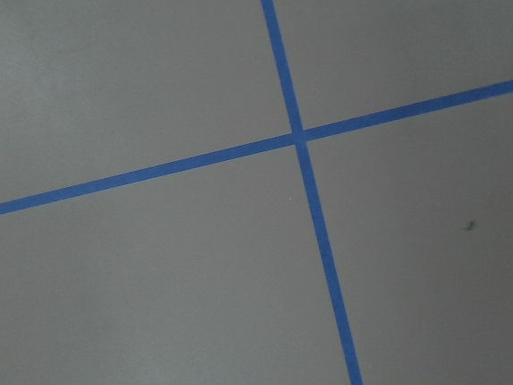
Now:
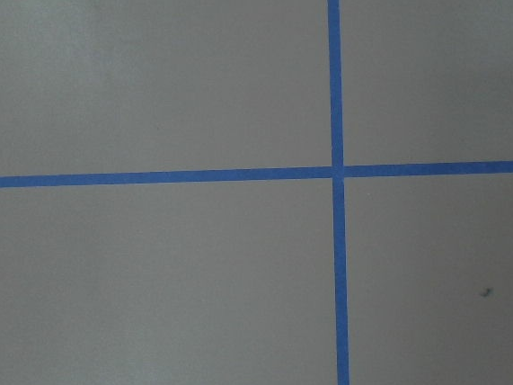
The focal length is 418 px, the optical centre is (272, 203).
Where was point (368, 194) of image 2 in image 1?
[334, 153]
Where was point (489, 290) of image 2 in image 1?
[471, 223]
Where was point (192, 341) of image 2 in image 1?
[190, 335]
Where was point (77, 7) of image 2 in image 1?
[9, 28]
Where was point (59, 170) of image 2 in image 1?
[24, 193]
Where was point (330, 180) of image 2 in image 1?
[293, 147]
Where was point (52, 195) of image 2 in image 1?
[22, 219]
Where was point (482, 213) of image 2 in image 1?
[450, 148]
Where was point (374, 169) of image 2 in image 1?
[334, 127]
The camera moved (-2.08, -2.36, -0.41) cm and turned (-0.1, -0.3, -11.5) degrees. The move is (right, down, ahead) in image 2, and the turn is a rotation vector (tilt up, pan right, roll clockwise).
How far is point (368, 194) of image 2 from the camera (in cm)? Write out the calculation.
Same point in image 1: (334, 153)
Lens distortion: small
Corrected for the turn = (334, 153) rotated by (0.1, 0.3, 11.5) degrees = (345, 166)
Shift in y = 166 - 194 = -28 px
Pixels from centre = 166 - 203 = -37 px
Depth = (focal length × move down - pixels from centre × move ahead) / shift = (418 × (-2.36) - (-37) × (-0.41)) / (-28) = (-986.48 - 15.17) / (-28) = -1001.65 / (-28) = 35.8 cm
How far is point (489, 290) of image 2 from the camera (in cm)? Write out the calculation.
Same point in image 1: (471, 223)
Lens distortion: small
Corrected for the turn = (471, 223) rotated by (0.1, 0.3, 11.5) degrees = (466, 262)
Shift in y = 262 - 290 = -28 px
Pixels from centre = 262 - 203 = 59 px
Depth = (focal length × move down - pixels from centre × move ahead) / shift = (418 × (-2.36) - 59 × (-0.41)) / (-28) = (-986.48 - (-24.19)) / (-28) = -962.29 / (-28) = 34.4 cm
